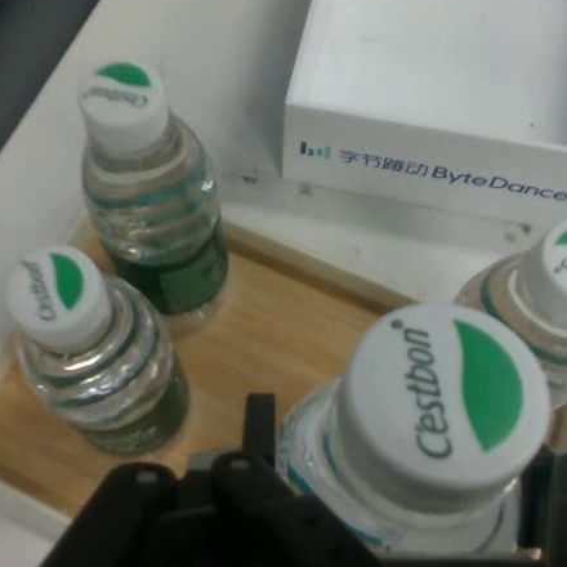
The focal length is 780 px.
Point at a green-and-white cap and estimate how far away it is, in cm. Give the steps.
Location: (123, 103)
Edges: (113, 63), (135, 152)
Apparent size = √((135 - 113)² + (152 - 63)²) = 92 px
Actual size ≈ 3.4 cm
Distance from the camera = focal length × actual size / apparent size = 780 × 3.4 / 92 = 28.8 cm
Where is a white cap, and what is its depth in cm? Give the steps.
Location: (59, 307)
Edges: (40, 250), (74, 351)
Apparent size = √((74 - 40)² + (351 - 250)²) = 107 px
Actual size ≈ 3.6 cm
Distance from the camera = focal length × actual size / apparent size = 780 × 3.6 / 107 = 26.2 cm
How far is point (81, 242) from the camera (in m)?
0.463
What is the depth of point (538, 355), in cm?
27.6
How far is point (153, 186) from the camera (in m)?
0.314
